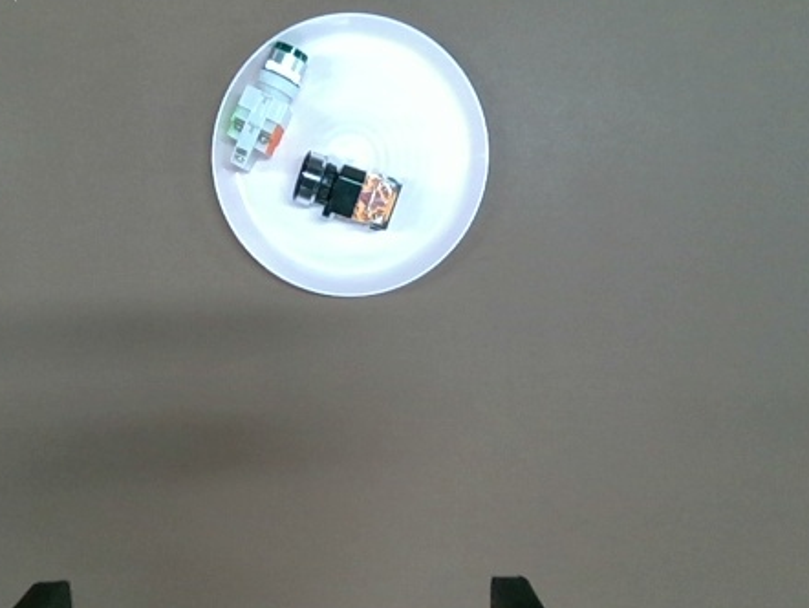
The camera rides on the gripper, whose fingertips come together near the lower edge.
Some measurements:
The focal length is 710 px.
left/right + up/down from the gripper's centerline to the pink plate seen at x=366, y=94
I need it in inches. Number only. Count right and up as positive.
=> [+2, +7]
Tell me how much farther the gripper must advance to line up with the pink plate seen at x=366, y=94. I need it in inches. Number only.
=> 13
